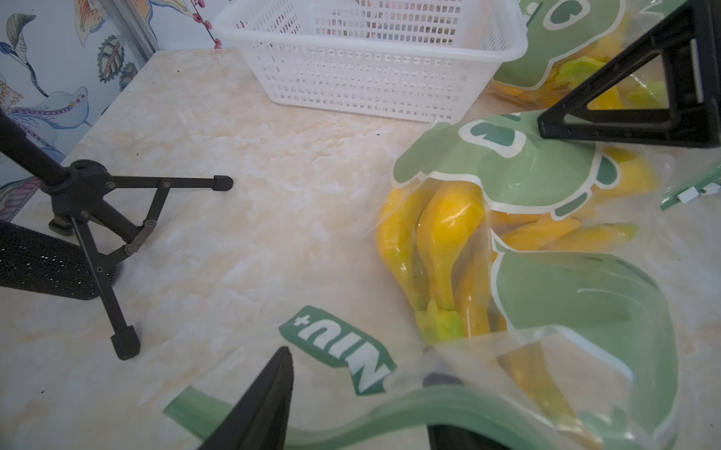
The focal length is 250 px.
Is the arm lined up on the white perforated plastic basket @ [404, 60], give or take 0.05 m? (Y/N) N
For the green zip strip @ [449, 405], what's the left/right correction for the gripper? It's 0.025 m right.
How far ahead along the tool axis is the white perforated plastic basket @ [404, 60] from the TCP? 0.237 m forward.
